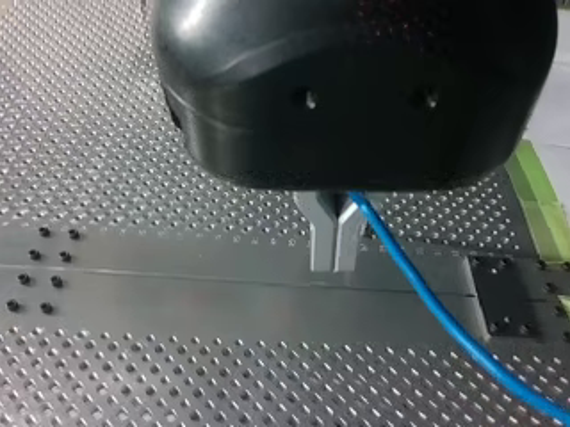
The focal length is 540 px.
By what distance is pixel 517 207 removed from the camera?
646 mm

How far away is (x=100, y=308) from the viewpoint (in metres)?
0.51

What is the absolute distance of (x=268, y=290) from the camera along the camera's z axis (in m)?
0.54

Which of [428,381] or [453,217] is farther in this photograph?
[453,217]

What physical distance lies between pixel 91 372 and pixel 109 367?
15mm

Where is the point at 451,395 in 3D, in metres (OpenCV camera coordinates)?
(0.147, 0.162, 0.473)

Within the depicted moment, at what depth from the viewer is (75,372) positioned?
0.46 m

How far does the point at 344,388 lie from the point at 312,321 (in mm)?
73

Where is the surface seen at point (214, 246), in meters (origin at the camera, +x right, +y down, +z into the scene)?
(-0.074, 0.035, 0.570)

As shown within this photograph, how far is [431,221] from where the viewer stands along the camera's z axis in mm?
620

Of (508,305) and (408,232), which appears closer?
(508,305)

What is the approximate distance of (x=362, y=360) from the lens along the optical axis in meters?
0.49

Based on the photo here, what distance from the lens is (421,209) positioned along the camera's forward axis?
63.2 cm

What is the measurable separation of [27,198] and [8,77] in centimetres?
24.1

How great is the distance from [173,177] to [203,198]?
51 millimetres

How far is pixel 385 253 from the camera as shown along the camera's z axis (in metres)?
0.58
